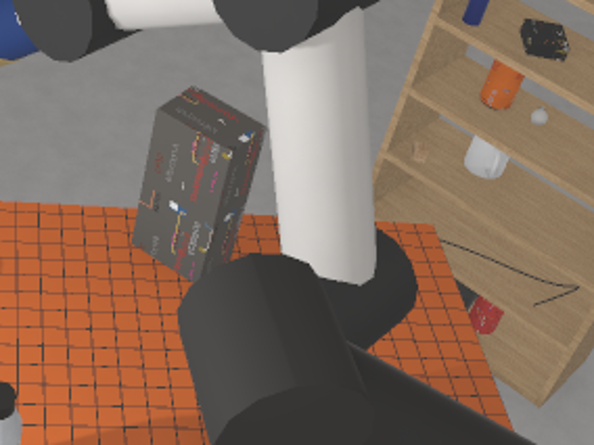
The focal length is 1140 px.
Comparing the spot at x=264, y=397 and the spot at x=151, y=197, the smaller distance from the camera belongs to the spot at x=264, y=397.
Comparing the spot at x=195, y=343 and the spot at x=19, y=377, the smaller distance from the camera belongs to the spot at x=195, y=343.
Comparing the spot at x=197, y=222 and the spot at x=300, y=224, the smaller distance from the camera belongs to the spot at x=300, y=224.
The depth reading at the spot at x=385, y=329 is 0.93 m.
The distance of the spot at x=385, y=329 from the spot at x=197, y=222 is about 0.29 m.
